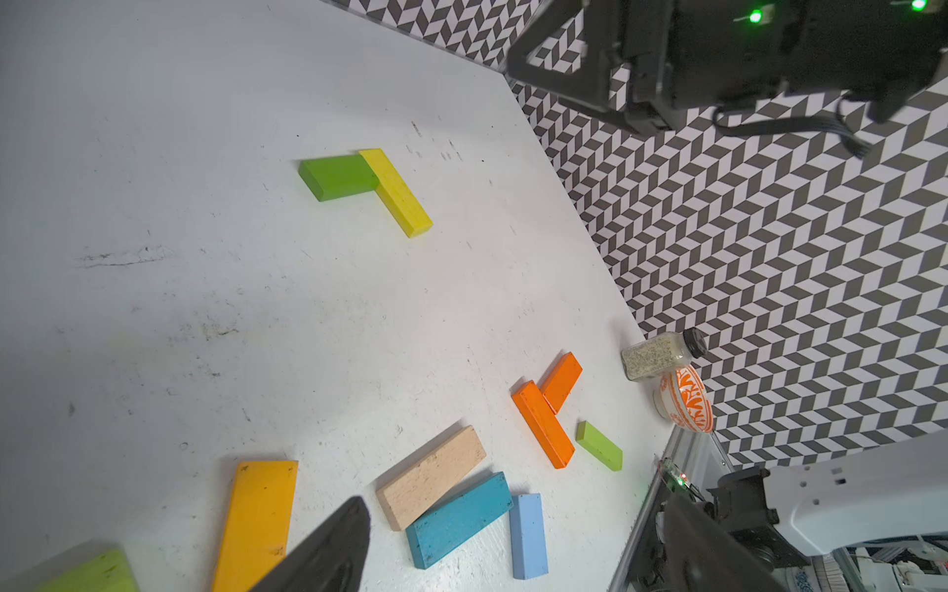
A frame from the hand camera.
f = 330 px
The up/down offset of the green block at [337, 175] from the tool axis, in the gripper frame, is 0.057 m up.
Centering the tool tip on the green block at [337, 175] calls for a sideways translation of 0.146 m to the left.
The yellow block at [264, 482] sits 0.168 m from the gripper's fingertips.
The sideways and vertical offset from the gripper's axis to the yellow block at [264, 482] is 0.134 m to the left and 0.078 m down.
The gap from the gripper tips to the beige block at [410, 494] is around 0.175 m.
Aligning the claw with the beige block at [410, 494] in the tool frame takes 0.065 m to the left and 0.131 m down.
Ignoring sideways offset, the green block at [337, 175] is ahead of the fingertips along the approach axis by 0.257 m.
